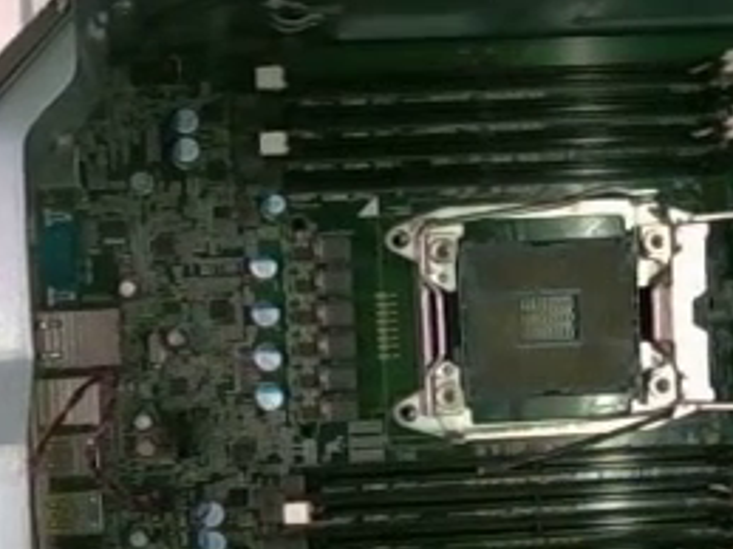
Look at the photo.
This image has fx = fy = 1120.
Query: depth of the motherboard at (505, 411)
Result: That's 367 millimetres.
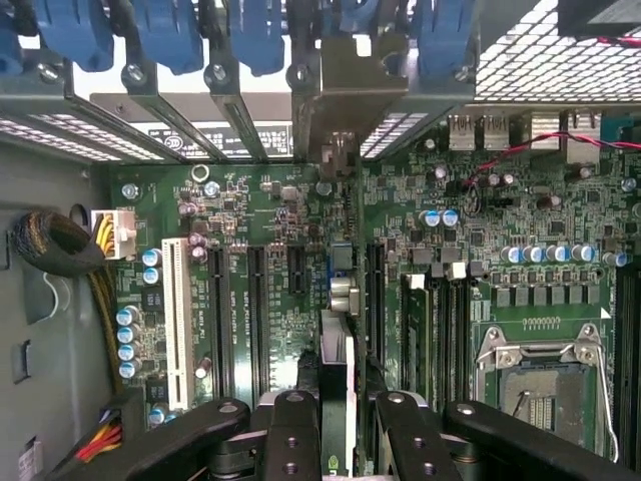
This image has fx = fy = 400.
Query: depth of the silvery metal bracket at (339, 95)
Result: That's 100 millimetres.
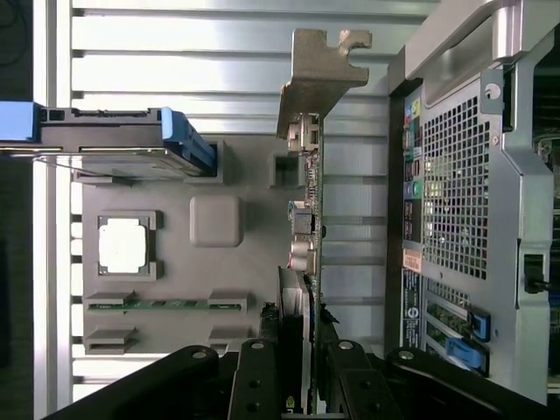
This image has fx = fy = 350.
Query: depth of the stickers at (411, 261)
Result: That's 303 millimetres.
